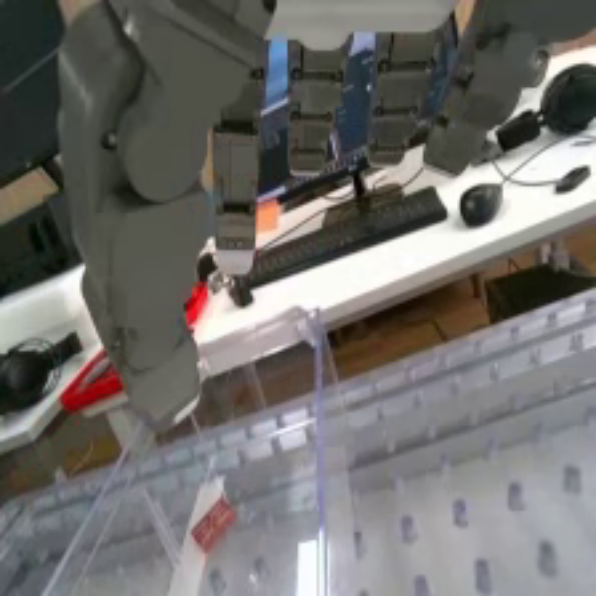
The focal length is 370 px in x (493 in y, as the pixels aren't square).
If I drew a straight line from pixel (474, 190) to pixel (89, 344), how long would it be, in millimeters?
around 832mm
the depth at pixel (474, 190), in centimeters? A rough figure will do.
around 60cm
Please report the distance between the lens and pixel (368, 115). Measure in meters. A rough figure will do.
around 0.84m
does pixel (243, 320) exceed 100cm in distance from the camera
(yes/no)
no
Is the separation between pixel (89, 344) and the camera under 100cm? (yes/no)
yes
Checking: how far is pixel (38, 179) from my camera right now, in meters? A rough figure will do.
around 1.27m
